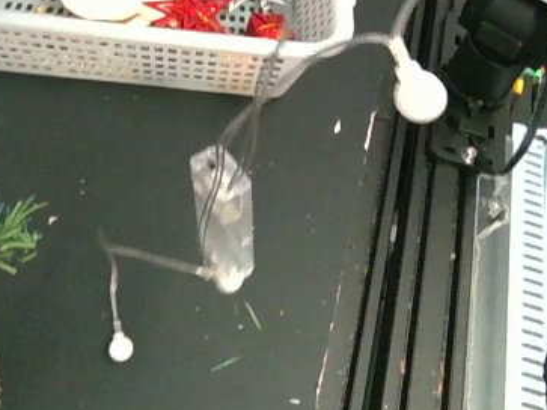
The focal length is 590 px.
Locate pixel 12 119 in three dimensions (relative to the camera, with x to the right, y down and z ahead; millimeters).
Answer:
(-214, -70, 481)

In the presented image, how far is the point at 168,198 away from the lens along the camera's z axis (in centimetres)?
47.1

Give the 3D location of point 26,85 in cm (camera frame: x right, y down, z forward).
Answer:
(-21.2, -10.3, 49.9)

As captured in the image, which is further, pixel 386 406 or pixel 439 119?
pixel 439 119

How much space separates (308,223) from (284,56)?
0.135 meters

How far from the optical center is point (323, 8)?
49.2cm

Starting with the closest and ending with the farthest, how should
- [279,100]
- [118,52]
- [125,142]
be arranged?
[118,52] < [125,142] < [279,100]

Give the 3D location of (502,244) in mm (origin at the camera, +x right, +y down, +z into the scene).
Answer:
(192, 33, 499)

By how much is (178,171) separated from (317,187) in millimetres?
116

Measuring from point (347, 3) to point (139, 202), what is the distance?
0.749 feet

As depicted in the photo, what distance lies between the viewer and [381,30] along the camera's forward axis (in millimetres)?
607

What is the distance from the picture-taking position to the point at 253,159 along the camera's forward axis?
0.501m

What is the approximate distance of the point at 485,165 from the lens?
0.526 m

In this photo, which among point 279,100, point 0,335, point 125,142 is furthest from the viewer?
point 279,100

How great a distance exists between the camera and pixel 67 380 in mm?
395

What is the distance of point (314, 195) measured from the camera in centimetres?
49.4

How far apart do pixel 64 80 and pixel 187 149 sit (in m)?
0.128

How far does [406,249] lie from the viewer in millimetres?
484

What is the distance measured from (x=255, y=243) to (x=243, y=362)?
0.091 metres

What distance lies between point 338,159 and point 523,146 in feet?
0.495

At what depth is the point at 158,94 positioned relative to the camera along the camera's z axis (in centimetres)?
51.8

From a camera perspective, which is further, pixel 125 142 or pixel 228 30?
pixel 228 30

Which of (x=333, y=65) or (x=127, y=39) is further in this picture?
(x=333, y=65)
